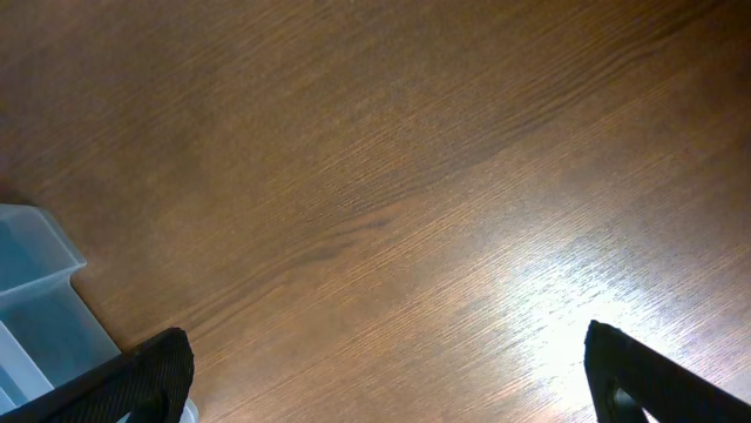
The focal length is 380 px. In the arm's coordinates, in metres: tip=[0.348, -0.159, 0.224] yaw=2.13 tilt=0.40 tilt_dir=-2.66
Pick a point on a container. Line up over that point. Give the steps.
Container: at (55, 342)
Going straight down, the gripper lands at: (364, 243)
Gap right in the image ≈ -0.228 m
Gap up in the image ≈ -0.070 m
Image right, in the arm's axes = (cos(yaw), sin(yaw)) = (cos(2.13), sin(2.13)) = (-0.531, 0.848)
Image up, in the arm's axes = (-sin(yaw), cos(yaw)) = (-0.848, -0.531)
Move = gap right * image right + gap up * image up = -0.228 * (-0.531, 0.848) + (-0.070) * (-0.848, -0.531) = (0.180, -0.156) m
New position = tip + move = (0.348, -0.159) + (0.180, -0.156) = (0.528, -0.315) m
Distance to move = sqrt(0.180^2 + (-0.156)^2) = 0.238 m
Lined up to begin with (within 0.02 m)? 0.238 >= 0.02, so no
